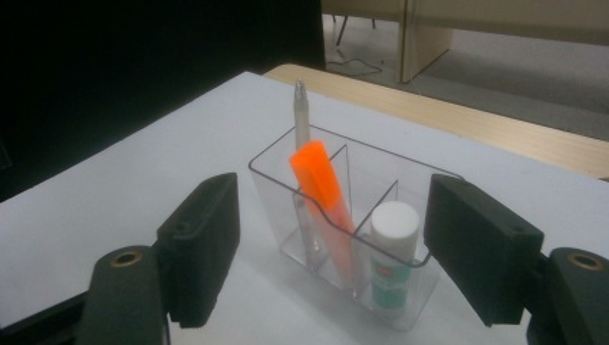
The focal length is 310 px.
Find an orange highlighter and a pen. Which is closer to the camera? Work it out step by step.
Orange highlighter: at (309, 161), depth ≈ 18.7 cm
Pen: at (300, 102), depth ≈ 23.4 cm
Compare the depths: 18.7 < 23.4
Closer: orange highlighter
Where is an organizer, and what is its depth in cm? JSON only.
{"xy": [381, 177], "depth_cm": 22.2}
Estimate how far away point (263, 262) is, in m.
0.278
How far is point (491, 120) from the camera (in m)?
0.412
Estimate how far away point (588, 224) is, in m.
0.259
